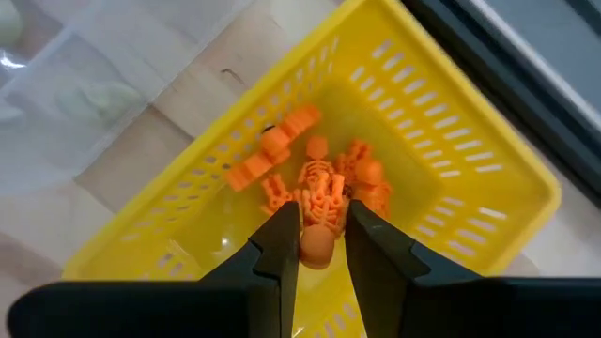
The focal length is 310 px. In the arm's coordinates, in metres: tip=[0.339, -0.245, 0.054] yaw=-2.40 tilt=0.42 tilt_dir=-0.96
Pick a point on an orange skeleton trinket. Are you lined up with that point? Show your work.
Orange skeleton trinket: pixel (317, 218)
Spot straight below the gripper: (328, 220)
Error right in the image ~ -0.005 m
Error up in the image ~ 0.002 m
Image right, in the arm's axes = (cos(yaw), sin(yaw)) = (cos(-2.40), sin(-2.40)) = (-0.737, -0.675)
Image up, in the arm's axes = (-sin(yaw), cos(yaw)) = (0.675, -0.737)
Move = error right * image right + error up * image up = -0.005 * (-0.737, -0.675) + 0.002 * (0.675, -0.737) = (0.005, 0.002) m
Goal = tip + move = (0.339, -0.245) + (0.005, 0.002) = (0.344, -0.243) m
Length of the move = sqrt(0.005**2 + 0.002**2) = 0.005 m
Lined up (within 0.02 m)? 0.005 < 0.02, so yes
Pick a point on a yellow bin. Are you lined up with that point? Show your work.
Yellow bin: pixel (451, 150)
Spot straight below the gripper: (328, 220)
Error right in the image ~ 0.065 m
Error up in the image ~ 0.029 m
Image right, in the arm's axes = (cos(yaw), sin(yaw)) = (cos(-2.40), sin(-2.40)) = (-0.737, -0.675)
Image up, in the arm's axes = (-sin(yaw), cos(yaw)) = (0.675, -0.737)
Move = error right * image right + error up * image up = 0.065 * (-0.737, -0.675) + 0.029 * (0.675, -0.737) = (-0.028, -0.065) m
Goal = tip + move = (0.339, -0.245) + (-0.028, -0.065) = (0.311, -0.310) m
Length of the move = sqrt((-0.028)**2 + (-0.065)**2) = 0.071 m
Lined up (within 0.02 m)? 0.071 >= 0.02, so no
